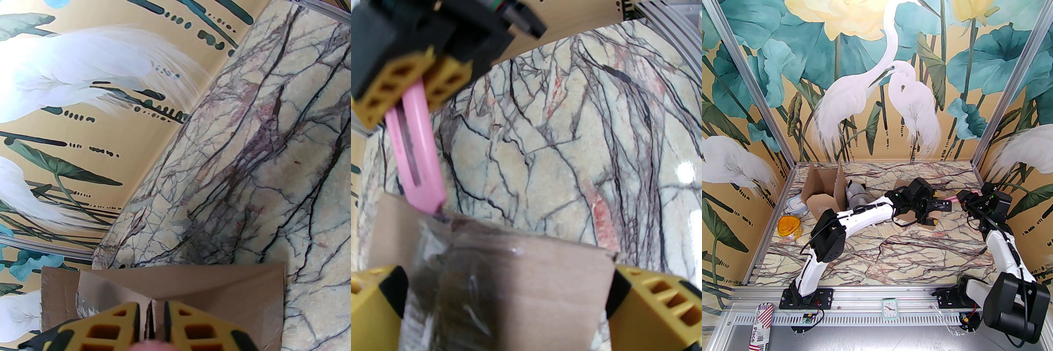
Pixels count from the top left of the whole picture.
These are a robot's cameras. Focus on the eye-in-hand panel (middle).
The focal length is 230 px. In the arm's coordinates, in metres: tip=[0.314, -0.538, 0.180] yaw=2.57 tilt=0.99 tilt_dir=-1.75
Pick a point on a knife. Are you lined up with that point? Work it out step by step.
Knife: at (416, 154)
Spot straight below the gripper: (570, 262)
Offset right in the image: about -0.023 m
Offset up in the image: about 0.051 m
Image right, in the arm's axes = (cos(yaw), sin(yaw)) = (cos(2.57), sin(2.57)) = (-0.841, 0.541)
Image up, in the arm's axes = (-sin(yaw), cos(yaw)) = (-0.541, -0.841)
Move = offset right * image right + offset up * image up = -0.023 * (-0.841, 0.541) + 0.051 * (-0.541, -0.841) = (-0.008, -0.055) m
New position = tip + move = (0.314, -0.538) + (-0.008, -0.055) = (0.306, -0.593) m
Length of the move = sqrt((-0.008)^2 + (-0.055)^2) = 0.056 m
Lined up (within 0.02 m)? 0.056 >= 0.02, so no
